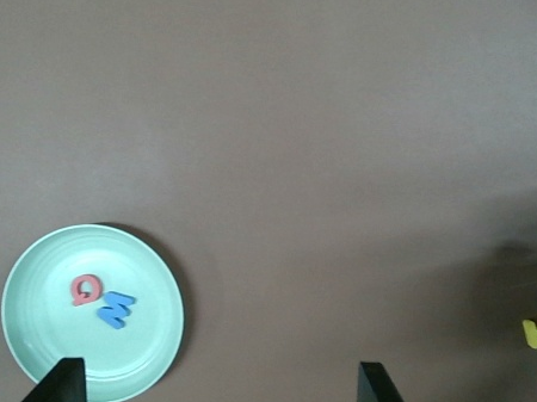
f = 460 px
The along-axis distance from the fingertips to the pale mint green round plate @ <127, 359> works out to 0.342 metres.
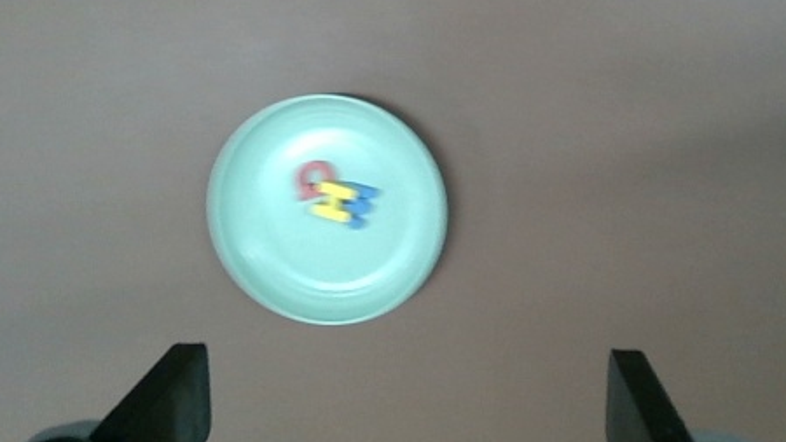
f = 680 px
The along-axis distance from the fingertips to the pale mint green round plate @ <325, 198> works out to 0.421 metres.
